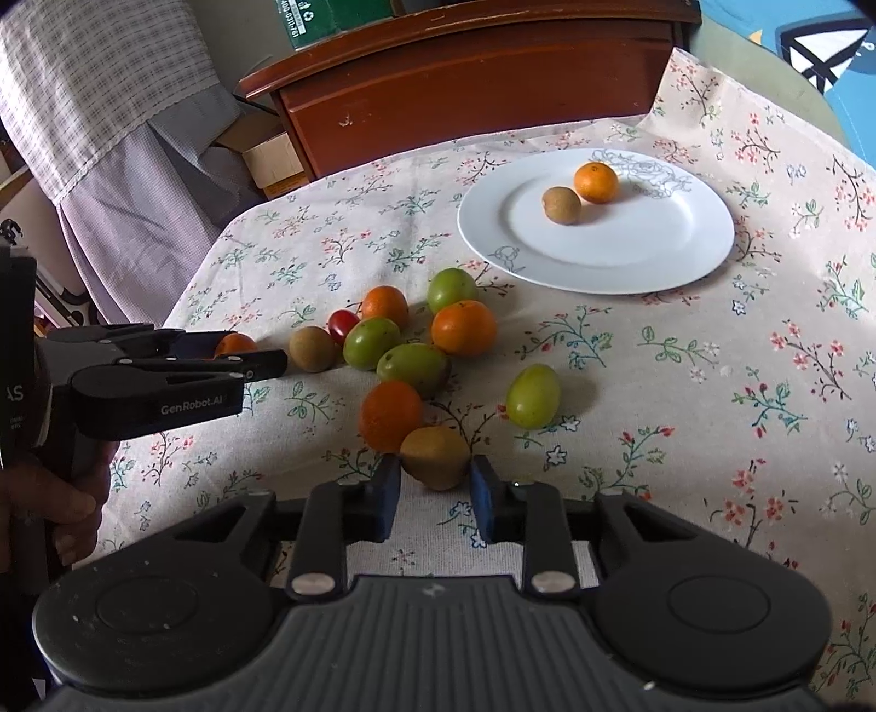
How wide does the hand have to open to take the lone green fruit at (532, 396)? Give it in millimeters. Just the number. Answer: 23
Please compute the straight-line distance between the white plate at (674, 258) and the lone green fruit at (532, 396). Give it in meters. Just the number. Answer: 0.142
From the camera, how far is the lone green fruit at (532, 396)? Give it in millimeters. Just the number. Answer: 169
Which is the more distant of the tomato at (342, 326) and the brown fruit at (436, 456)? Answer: tomato
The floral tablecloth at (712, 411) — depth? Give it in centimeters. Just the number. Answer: 15.6
